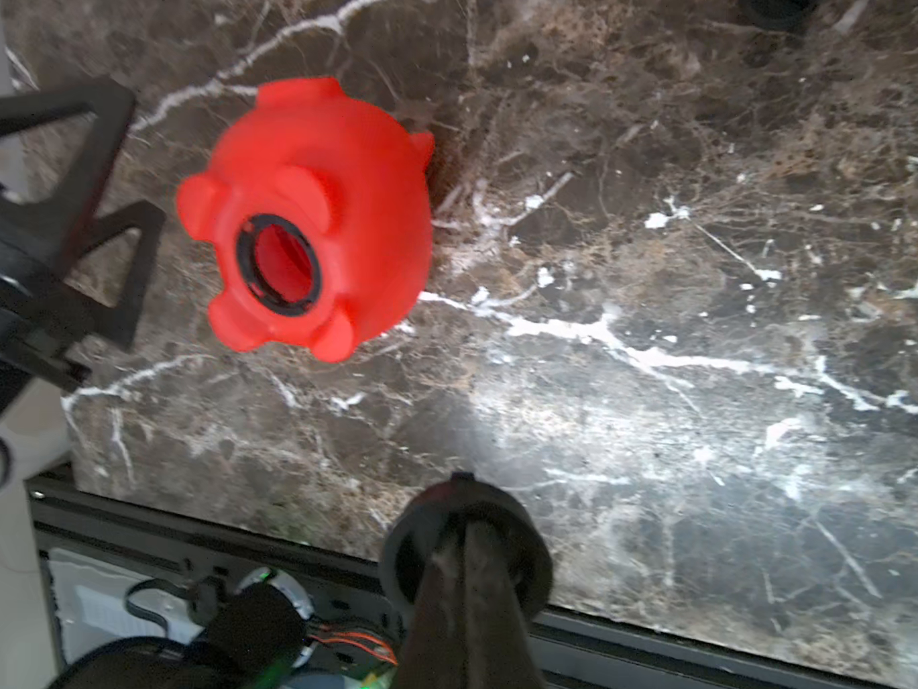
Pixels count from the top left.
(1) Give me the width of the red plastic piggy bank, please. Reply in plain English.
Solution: Somewhere near 0.106 m.
